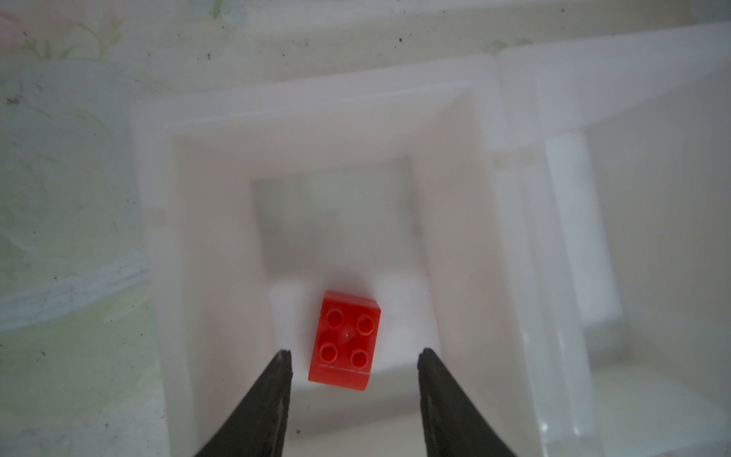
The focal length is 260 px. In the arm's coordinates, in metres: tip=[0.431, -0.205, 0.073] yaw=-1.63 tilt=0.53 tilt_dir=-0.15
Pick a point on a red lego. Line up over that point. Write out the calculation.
Red lego: at (341, 362)
Going straight down, the gripper lands at: (354, 329)
Error right in the image ~ -0.006 m
Error up in the image ~ -0.016 m
Image right, in the arm's axes = (cos(yaw), sin(yaw)) = (cos(-1.63), sin(-1.63)) = (-0.059, -0.998)
Image up, in the arm's axes = (-sin(yaw), cos(yaw)) = (0.998, -0.059)
Move = error right * image right + error up * image up = -0.006 * (-0.059, -0.998) + (-0.016) * (0.998, -0.059) = (-0.016, 0.007) m
New position = tip + move = (0.431, -0.205) + (-0.016, 0.007) = (0.415, -0.198) m
Distance to move = sqrt((-0.016)**2 + 0.007**2) = 0.017 m
Lined up before the move (within 0.02 m)? 0.017 < 0.02, so yes
